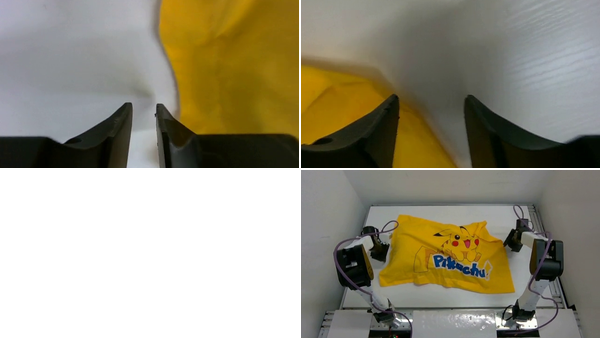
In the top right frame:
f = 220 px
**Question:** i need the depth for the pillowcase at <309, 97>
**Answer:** Around 17.1 cm.

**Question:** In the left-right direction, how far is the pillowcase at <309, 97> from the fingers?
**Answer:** Left by 9.6 cm.

